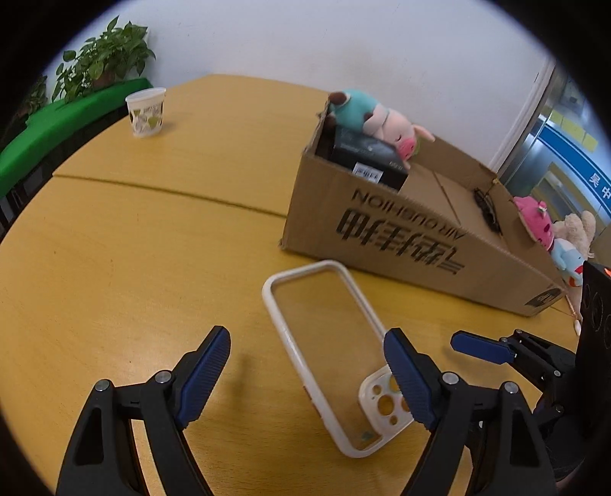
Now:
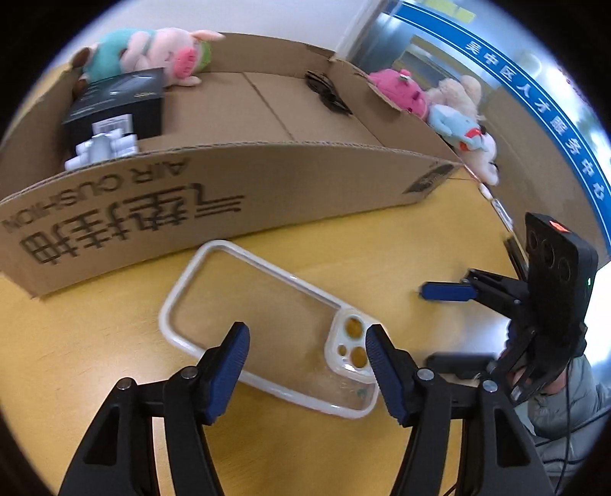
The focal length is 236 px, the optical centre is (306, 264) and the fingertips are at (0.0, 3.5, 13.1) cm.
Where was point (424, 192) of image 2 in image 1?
[537, 309]
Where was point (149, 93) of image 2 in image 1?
[398, 166]
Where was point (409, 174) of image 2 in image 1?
[532, 291]
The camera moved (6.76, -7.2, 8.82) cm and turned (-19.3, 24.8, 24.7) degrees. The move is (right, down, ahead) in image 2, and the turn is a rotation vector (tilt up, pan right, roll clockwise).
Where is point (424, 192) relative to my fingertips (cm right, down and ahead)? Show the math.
In image 1: (537, 309)
Lens distortion: too large to triangulate
Estimated depth ≈ 25.8 cm
Right of the camera ≈ 14.7 cm
Down from the camera ≈ -9.0 cm
Offset = (right, down, depth) − fingertips = (14.7, -9.0, 25.8) − (0.0, 3.5, 13.1) = (14.7, -12.5, 12.7) cm
Between the fingers? no
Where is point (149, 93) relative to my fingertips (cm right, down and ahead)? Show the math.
In image 1: (398, 166)
Lens distortion: too large to triangulate
Estimated depth ≈ 12.9 cm
Right of the camera ≈ -13.8 cm
Down from the camera ≈ -15.1 cm
Offset = (right, down, depth) − fingertips = (-13.8, -15.1, 12.9) − (0.0, 3.5, 13.1) = (-13.8, -18.6, -0.2) cm
Between the fingers? no
